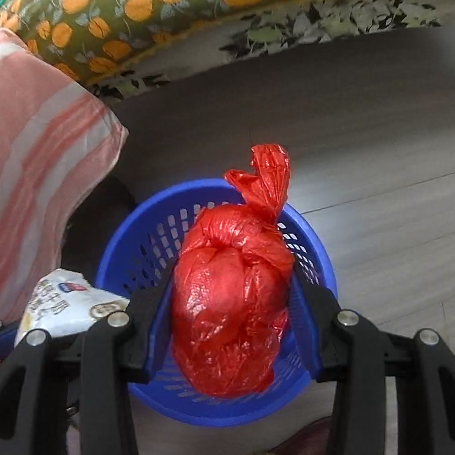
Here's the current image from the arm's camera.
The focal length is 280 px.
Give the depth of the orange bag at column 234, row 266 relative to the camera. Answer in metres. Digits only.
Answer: 0.100
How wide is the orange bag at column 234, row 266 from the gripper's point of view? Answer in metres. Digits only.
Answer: 0.044
